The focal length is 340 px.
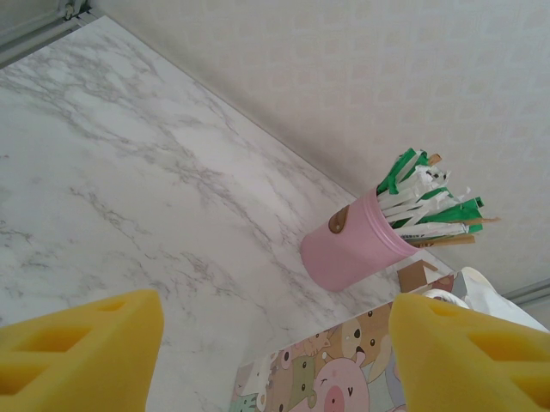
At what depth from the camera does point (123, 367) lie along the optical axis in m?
0.07

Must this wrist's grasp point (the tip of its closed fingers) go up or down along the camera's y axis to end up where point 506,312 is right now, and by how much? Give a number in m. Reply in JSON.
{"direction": "down", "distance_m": 0.035}

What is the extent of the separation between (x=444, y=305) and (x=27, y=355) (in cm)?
8.9

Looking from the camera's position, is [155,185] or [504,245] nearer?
[155,185]

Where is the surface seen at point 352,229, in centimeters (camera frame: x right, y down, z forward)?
(10.8, 3.3, 45.5)

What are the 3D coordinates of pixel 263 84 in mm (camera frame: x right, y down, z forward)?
(-18, -223, 617)

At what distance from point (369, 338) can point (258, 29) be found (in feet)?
1.67

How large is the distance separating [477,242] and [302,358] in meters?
0.70

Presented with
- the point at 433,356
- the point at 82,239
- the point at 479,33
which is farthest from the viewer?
the point at 479,33

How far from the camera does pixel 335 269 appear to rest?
48.9cm

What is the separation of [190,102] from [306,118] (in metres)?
0.22

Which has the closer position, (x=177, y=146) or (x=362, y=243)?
(x=362, y=243)

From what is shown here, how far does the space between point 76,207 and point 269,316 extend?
0.26m

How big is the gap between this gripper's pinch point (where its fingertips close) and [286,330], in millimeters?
366

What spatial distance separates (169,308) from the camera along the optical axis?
0.36 meters

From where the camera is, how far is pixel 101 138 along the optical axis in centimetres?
42.1

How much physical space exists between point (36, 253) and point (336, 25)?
506 millimetres

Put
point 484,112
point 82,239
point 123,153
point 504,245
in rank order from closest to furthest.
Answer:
point 82,239 → point 123,153 → point 484,112 → point 504,245

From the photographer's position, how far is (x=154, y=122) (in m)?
0.49

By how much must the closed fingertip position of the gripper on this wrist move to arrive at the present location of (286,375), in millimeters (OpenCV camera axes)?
(10, 117, 192)

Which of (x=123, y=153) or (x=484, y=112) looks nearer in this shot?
(x=123, y=153)

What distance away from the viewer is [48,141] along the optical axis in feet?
1.23

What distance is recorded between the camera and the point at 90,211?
1.190 feet

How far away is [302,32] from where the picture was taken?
54.0 centimetres

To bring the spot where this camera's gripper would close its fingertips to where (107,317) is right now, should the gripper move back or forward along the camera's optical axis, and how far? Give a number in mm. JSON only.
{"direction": "back", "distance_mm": 21}

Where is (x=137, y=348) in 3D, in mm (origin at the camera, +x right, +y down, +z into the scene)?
(-33, 35, 80)

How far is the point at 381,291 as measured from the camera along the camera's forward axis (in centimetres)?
60.6
